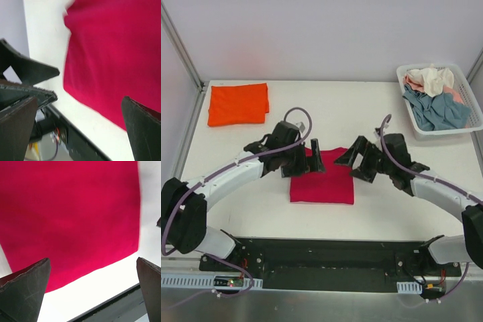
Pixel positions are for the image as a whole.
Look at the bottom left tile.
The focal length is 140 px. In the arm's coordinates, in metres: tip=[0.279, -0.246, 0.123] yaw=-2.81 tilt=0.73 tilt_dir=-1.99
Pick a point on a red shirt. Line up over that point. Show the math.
Red shirt: at (69, 211)
Spot straight below the gripper: (64, 237)
Offset right in the image ≈ 0.009 m
Offset up in the image ≈ 0.037 m
Image right, in the arm's axes = (cos(yaw), sin(yaw)) = (cos(-2.81), sin(-2.81)) = (-0.946, -0.326)
Image up, in the arm's axes = (-sin(yaw), cos(yaw)) = (0.326, -0.946)
Move = offset right · image right + offset up · image up = 0.009 · (-0.946, -0.326) + 0.037 · (0.326, -0.946) = (0.004, -0.038) m
New position = tip + move = (0.279, -0.246) + (0.004, -0.038) = (0.283, -0.284) m
Length of the move = √(0.004² + (-0.038)²) = 0.038 m
Already lined up (within 0.02 m)? 0.038 ≥ 0.02, so no
